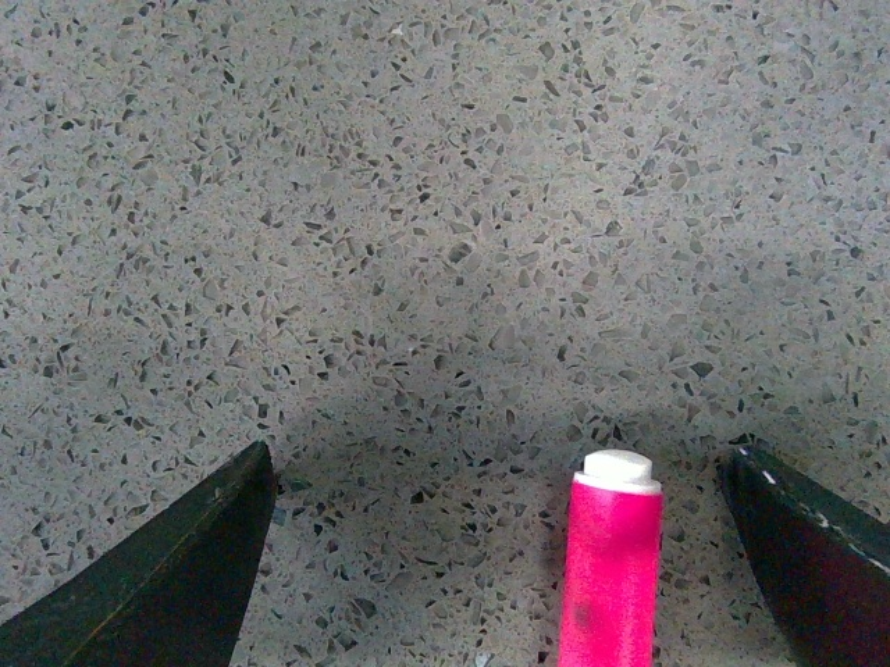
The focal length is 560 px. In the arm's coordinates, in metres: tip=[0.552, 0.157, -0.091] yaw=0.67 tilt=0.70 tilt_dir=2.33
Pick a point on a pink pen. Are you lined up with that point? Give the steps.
Pink pen: at (607, 628)
Going straight down, the gripper lands at: (489, 463)
Offset right in the image ≈ 0.019 m
Offset up in the image ≈ -0.026 m
Image right, in the arm's axes = (cos(yaw), sin(yaw)) = (cos(0.67), sin(0.67)) = (0.784, 0.621)
Image up, in the arm's axes = (-sin(yaw), cos(yaw)) = (-0.621, 0.784)
Move = offset right · image right + offset up · image up = 0.019 · (0.784, 0.621) + (-0.026) · (-0.621, 0.784) = (0.031, -0.009) m
New position = tip + move = (0.552, 0.157) + (0.031, -0.009) = (0.583, 0.148) m
Distance to move = √(0.031² + (-0.009)²) = 0.032 m
Lined up (within 0.02 m)? 0.032 ≥ 0.02, so no
